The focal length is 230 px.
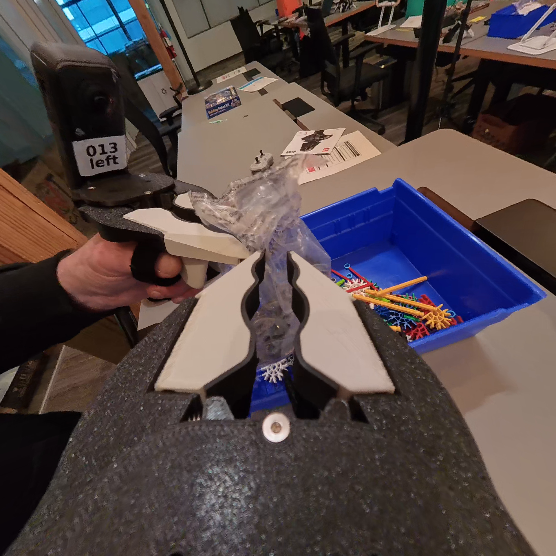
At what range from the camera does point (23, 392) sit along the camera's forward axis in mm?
1520

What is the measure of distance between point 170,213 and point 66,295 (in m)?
0.172

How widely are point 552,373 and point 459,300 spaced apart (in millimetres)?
104

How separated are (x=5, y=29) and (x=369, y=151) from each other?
4183 millimetres

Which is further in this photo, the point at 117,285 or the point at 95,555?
the point at 117,285

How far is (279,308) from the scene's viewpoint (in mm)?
163

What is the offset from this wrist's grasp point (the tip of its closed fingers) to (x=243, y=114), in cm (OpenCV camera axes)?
(-19.2, -88.9, 114.0)

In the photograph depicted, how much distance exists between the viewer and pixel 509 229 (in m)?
0.346

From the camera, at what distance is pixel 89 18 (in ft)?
13.849

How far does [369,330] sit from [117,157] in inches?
9.25

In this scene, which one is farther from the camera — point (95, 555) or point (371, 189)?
point (371, 189)

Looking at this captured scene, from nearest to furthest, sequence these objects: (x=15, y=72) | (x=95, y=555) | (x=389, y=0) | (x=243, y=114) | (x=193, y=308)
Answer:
(x=95, y=555), (x=193, y=308), (x=243, y=114), (x=389, y=0), (x=15, y=72)

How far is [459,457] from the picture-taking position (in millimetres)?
50

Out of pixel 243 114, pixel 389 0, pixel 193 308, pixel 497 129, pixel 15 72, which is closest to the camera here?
pixel 193 308

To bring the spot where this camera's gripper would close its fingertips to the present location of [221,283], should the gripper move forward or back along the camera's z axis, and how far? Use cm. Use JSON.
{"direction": "back", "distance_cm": 4.9}

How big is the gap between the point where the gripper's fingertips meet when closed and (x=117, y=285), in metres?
0.169

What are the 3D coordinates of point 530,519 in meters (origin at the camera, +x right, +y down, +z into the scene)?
(0.207, 0.198, 0.191)

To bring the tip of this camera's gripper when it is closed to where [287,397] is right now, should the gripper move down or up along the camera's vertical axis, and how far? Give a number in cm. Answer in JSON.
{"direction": "down", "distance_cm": 12.7}

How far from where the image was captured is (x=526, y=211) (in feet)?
1.167

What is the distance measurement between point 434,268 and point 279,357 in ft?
0.832

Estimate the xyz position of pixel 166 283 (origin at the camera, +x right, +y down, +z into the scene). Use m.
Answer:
(-0.091, 0.004, 0.191)

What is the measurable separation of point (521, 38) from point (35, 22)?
5.207m

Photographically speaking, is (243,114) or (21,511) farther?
(243,114)

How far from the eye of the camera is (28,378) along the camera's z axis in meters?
1.553

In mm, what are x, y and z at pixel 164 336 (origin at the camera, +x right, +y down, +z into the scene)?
(-38, 19, 78)

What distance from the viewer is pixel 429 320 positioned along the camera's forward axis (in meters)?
0.285

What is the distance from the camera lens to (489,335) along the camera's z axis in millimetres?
274
